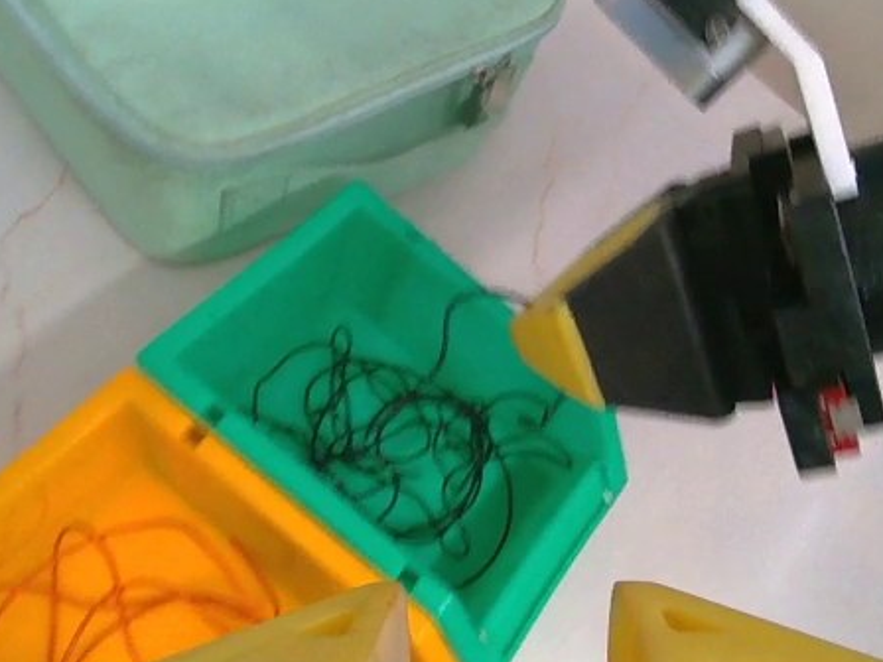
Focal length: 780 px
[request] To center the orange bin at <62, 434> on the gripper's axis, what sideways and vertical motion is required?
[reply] left 14.5 centimeters; down 6.7 centimeters
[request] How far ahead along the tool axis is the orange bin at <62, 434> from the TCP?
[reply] 14.3 centimeters
